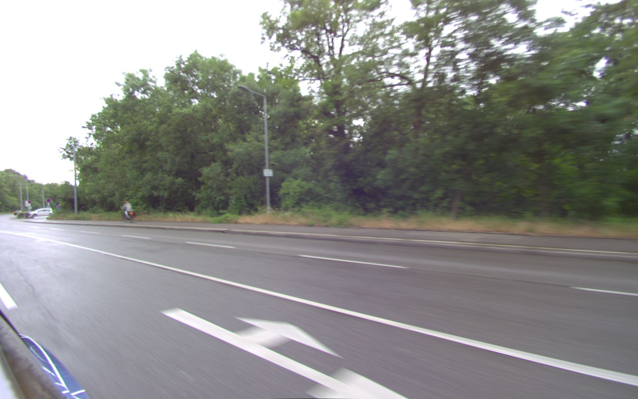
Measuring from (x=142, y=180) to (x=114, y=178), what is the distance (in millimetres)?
9679

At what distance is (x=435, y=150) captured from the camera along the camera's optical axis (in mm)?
14529

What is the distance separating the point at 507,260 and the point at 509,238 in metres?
2.90

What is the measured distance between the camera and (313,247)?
11026mm

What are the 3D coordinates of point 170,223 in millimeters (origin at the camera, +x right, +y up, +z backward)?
(-11345, -1925, -26283)

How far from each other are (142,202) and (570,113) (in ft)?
114

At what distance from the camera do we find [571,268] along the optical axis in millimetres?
6827

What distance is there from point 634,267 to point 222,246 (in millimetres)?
11082

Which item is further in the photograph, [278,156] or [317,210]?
[278,156]

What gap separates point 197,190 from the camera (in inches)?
1252

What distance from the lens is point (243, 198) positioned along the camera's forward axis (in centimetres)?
2408

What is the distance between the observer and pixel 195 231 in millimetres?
18518

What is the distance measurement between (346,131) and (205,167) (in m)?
16.2

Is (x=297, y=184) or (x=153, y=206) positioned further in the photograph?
(x=153, y=206)

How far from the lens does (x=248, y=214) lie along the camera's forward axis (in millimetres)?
24728

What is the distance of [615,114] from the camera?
35.5 ft

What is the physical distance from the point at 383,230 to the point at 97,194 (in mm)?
35698

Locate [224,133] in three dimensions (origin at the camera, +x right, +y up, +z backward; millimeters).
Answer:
(-7005, 4948, -25885)

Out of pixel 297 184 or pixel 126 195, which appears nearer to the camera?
pixel 297 184

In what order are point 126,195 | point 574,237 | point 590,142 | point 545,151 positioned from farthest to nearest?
1. point 126,195
2. point 545,151
3. point 590,142
4. point 574,237

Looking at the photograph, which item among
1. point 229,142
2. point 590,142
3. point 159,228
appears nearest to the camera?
point 590,142

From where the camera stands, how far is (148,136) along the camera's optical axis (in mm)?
31189

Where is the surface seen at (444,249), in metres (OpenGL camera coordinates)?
(3.83, -1.45, -9.73)
